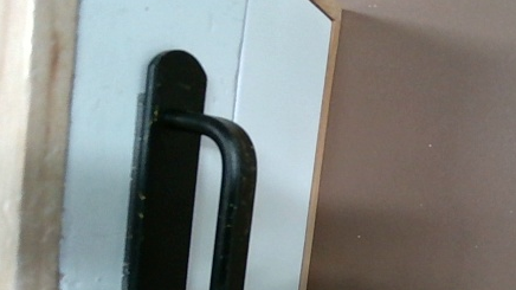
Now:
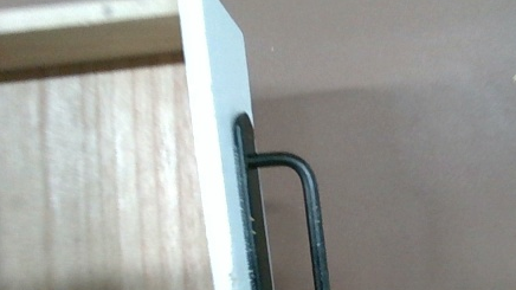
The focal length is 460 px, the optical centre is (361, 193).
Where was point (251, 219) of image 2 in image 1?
moved
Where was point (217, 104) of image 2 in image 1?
moved
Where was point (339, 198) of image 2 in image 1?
out of view
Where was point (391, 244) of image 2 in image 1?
out of view
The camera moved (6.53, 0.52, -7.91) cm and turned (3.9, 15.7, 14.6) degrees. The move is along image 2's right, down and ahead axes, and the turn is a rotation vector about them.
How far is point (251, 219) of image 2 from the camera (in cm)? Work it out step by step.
Match in image 1: it moved, so can't triangulate
Depth by eye ≈ 16.6 cm
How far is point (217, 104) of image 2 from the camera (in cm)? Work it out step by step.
Match in image 1: it moved, so can't triangulate
Depth by eye ≈ 15.7 cm
